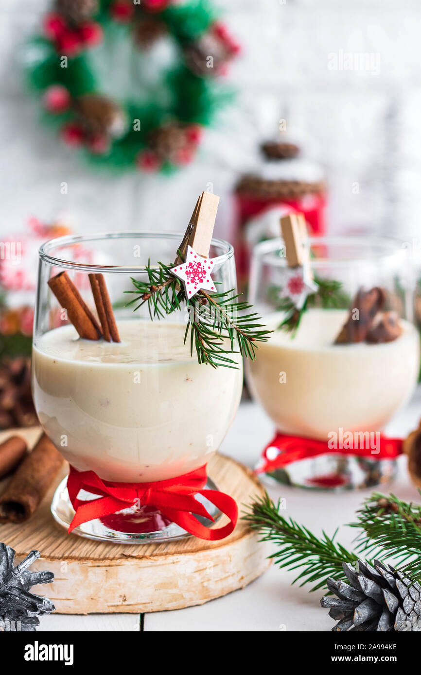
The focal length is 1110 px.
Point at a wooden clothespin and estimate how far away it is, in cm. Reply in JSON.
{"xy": [200, 227], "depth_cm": 40.0}
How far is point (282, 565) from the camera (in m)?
0.446
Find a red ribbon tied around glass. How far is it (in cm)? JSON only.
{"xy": [155, 497], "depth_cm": 43.1}
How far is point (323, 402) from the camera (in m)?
0.502
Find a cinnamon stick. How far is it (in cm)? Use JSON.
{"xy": [104, 308], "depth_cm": 41.8}
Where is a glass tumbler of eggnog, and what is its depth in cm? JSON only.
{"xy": [127, 380], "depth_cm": 40.5}
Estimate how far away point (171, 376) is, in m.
0.408
